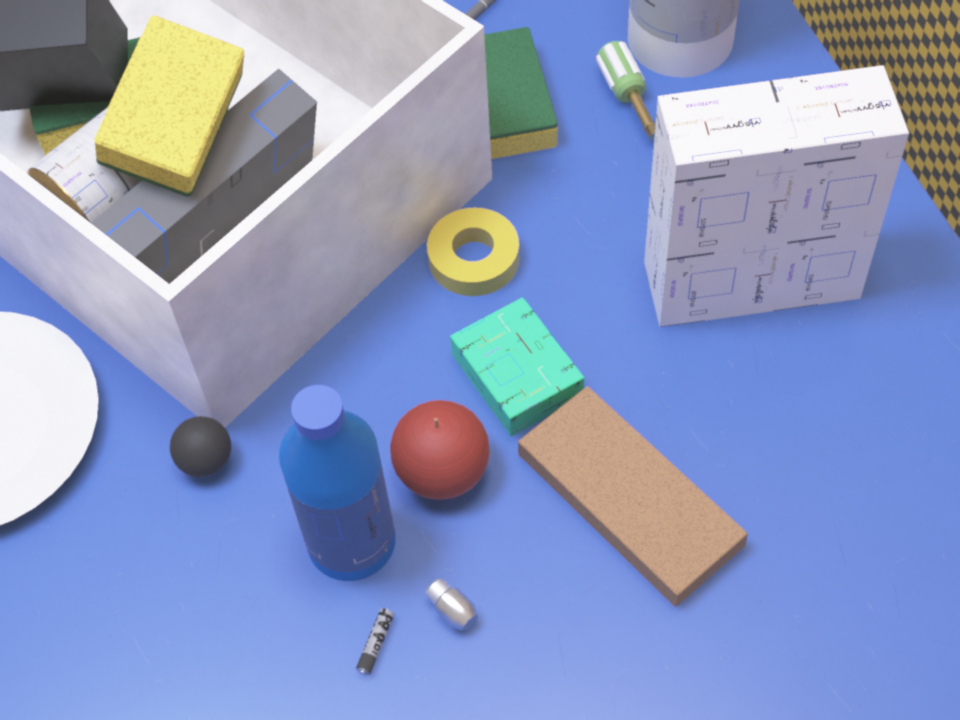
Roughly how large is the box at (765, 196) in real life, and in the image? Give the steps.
Real size: about 17.0 cm
Edges: (648, 213), (894, 179)
Size in the image = sqrt((894 - 648)^2 + (213 - 179)^2) = 248 px
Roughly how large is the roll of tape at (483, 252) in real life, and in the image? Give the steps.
Real size: about 6.8 cm
Edges: (428, 252), (518, 252)
Size in the image = 518 - 428 = 90 px
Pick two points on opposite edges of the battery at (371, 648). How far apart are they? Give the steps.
Real size: about 4.6 cm
Edges: (361, 673), (388, 609)
Size in the image = sqrt((388 - 361)^2 + (673 - 609)^2) = 69 px
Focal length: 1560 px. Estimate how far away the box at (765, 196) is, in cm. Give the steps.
Distance = focal length * real size / size in the image = 1560 * 17.0 / 248 = 106.9 cm
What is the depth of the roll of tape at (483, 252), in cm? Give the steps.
Distance = focal length * real size / size in the image = 1560 * 6.8 / 90 = 117.9 cm
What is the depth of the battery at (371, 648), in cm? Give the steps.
Distance = focal length * real size / size in the image = 1560 * 4.6 / 69 = 104.0 cm
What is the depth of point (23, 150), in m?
1.264
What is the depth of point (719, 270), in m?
1.099
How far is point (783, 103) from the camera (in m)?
1.014
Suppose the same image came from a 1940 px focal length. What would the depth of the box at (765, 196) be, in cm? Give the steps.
Distance = focal length * real size / size in the image = 1940 * 17.0 / 248 = 133.0 cm
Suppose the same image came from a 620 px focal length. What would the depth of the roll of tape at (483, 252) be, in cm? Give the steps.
Distance = focal length * real size / size in the image = 620 * 6.8 / 90 = 46.8 cm
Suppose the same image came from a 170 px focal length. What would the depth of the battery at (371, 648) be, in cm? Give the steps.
Distance = focal length * real size / size in the image = 170 * 4.6 / 69 = 11.3 cm
